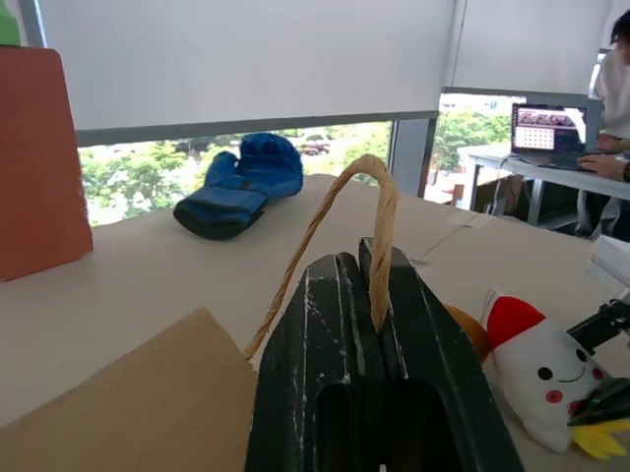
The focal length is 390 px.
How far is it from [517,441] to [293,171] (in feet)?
1.76

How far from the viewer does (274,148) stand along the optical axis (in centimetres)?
68.0

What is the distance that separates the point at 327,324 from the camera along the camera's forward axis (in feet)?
0.20

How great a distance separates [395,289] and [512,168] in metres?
1.53

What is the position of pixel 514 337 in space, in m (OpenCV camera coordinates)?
(0.145, 0.073, 0.288)

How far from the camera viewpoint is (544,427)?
0.25 m

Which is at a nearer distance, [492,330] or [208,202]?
[492,330]

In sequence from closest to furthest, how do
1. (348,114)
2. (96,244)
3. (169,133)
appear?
(96,244) → (169,133) → (348,114)

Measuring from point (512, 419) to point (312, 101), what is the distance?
83.8cm

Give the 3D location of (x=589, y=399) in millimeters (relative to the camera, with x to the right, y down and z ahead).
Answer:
(167, 99, 241)

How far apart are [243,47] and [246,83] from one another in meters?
0.07

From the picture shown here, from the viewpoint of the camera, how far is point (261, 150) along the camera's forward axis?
0.69 metres

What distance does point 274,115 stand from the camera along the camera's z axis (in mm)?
894

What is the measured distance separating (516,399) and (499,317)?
0.06 metres

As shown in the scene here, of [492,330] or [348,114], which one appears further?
[348,114]

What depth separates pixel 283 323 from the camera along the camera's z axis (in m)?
0.07

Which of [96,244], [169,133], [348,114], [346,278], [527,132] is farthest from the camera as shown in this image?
[527,132]

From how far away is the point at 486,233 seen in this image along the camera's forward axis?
2.008 feet

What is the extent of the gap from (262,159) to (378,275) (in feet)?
2.15

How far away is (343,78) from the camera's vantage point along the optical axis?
1.01 m

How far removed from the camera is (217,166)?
2.150ft

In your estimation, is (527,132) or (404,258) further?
(527,132)

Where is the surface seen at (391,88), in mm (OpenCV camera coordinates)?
(223, -445, 1167)
